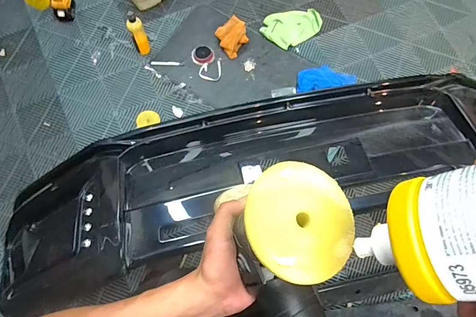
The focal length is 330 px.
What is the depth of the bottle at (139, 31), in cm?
146.5
